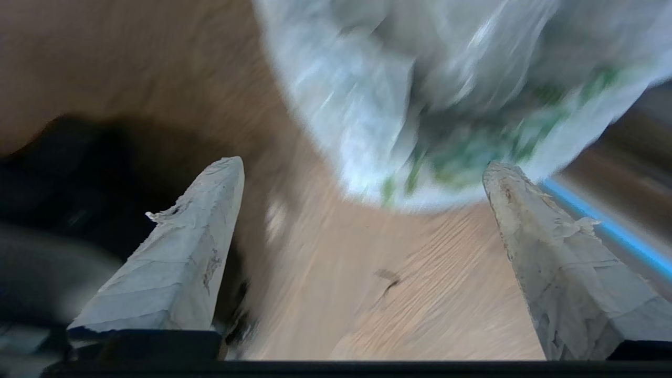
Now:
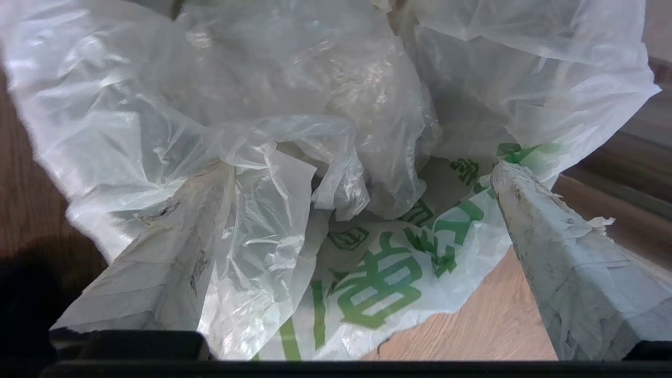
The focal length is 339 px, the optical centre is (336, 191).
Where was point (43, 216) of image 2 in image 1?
[132, 105]
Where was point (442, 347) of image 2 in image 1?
[442, 314]
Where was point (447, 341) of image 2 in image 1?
[447, 309]
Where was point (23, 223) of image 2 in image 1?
[114, 107]
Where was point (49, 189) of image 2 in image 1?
[142, 81]
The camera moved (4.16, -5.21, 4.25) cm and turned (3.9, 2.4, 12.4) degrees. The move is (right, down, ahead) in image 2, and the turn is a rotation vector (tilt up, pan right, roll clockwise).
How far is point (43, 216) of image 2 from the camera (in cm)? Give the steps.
In image 1: (132, 105)
Lens distortion: small
Corrected for the turn = (132, 105) rotated by (-3.9, -2.4, -12.4) degrees = (103, 175)
Shift in x = 103 - 43 = 60 px
Pixels from centre = 103 - 336 = -233 px
Depth = (focal length · move right - pixels from centre · move ahead) / shift = (339 · 4.16 - (-233) · 4.25) / 60 = (1410.24 - (-990.25)) / 60 = 2400.49 / 60 = 40.0 cm
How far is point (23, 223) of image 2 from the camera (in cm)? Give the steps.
In image 1: (114, 107)
Lens distortion: small
Corrected for the turn = (114, 107) rotated by (-3.9, -2.4, -12.4) degrees = (85, 181)
Shift in x = 85 - 23 = 62 px
Pixels from centre = 85 - 336 = -251 px
Depth = (focal length · move right - pixels from centre · move ahead) / shift = (339 · 4.16 - (-251) · 4.25) / 62 = (1410.24 - (-1066.75)) / 62 = 2476.99 / 62 = 40.0 cm
